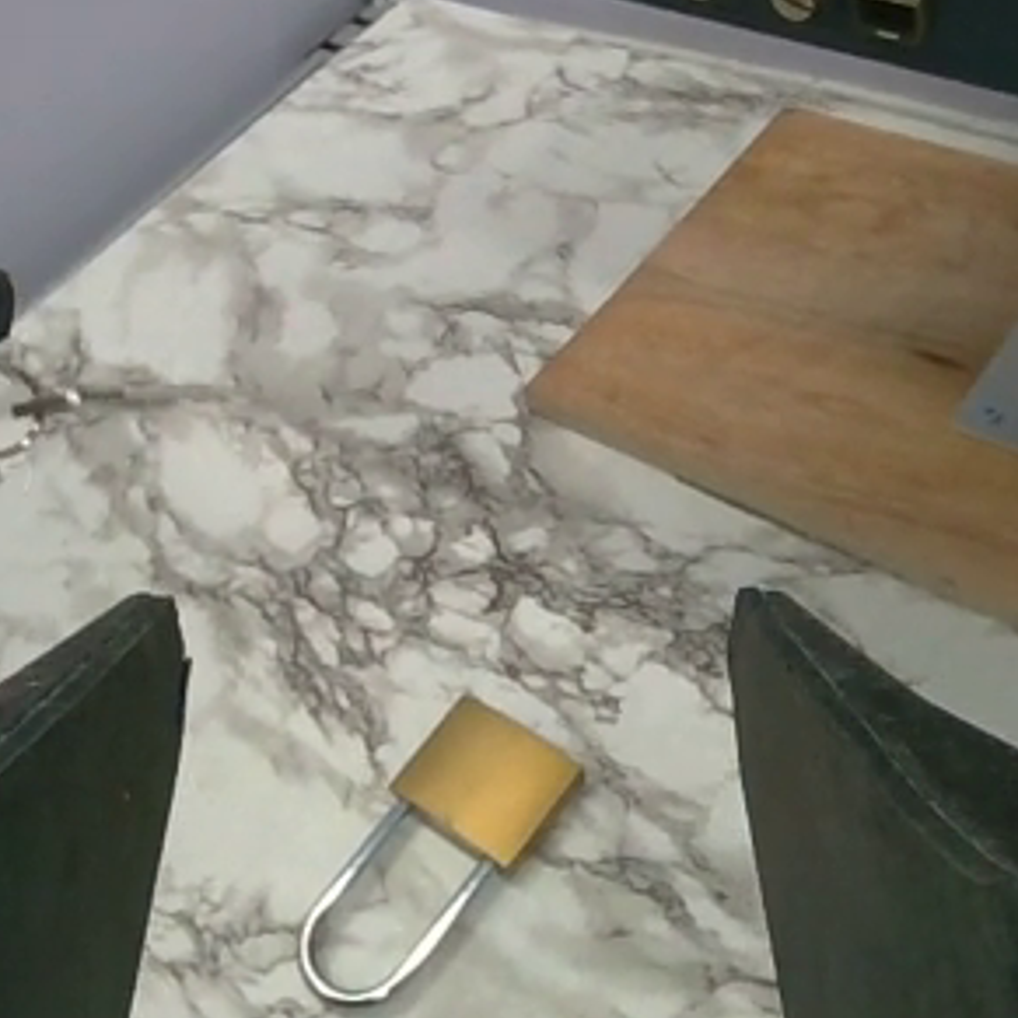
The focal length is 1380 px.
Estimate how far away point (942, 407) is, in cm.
54.9
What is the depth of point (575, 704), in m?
0.516
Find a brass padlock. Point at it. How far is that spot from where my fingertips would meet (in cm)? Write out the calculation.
Where the fingertips would meet: pixel (453, 630), depth: about 14.9 cm
Brass padlock: pixel (488, 781), depth: about 48.7 cm
Forward = object depth - fingertip depth = 48.7 - 14.9 = 33.8 cm
Right of the fingertips: about -0.2 cm
Down from the fingertips: about 9.8 cm
Distance = sqrt(forward^2 + right^2 + down^2) = sqrt(33.8^2 + (-0.2)^2 + 9.8^2) = 35.2 cm
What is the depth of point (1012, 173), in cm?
63.0
